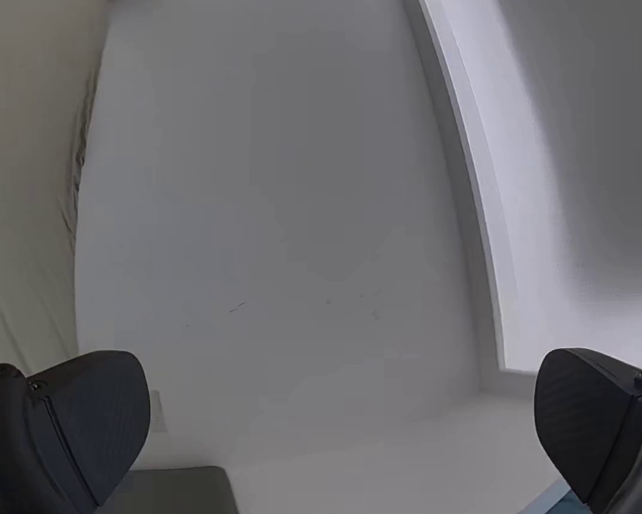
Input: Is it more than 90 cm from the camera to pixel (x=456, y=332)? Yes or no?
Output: yes
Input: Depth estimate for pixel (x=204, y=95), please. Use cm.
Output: 134 cm
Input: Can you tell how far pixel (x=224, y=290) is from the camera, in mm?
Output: 1319 mm
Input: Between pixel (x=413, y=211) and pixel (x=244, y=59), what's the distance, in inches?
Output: 45 in
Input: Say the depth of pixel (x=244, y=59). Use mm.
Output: 1418 mm
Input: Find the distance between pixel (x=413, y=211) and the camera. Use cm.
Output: 170 cm
